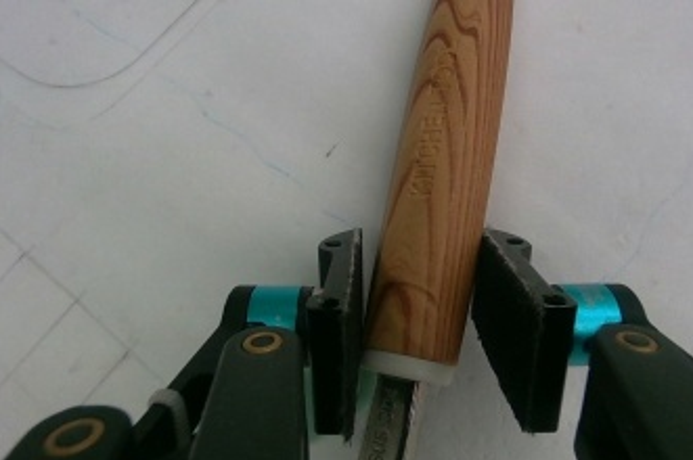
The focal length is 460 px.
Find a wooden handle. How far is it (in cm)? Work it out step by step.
Position in the image: (432, 226)
Edges: (393, 167), (488, 184)
Apparent span = √((488 - 393)² + (184 - 167)²) = 97 px
True span ≈ 2.1 cm
Depth = focal length · true span / apparent span = 460 · 2.1 / 97 = 10.0 cm
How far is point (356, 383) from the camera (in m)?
0.084
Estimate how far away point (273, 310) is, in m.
0.079
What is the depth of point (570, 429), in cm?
10.6
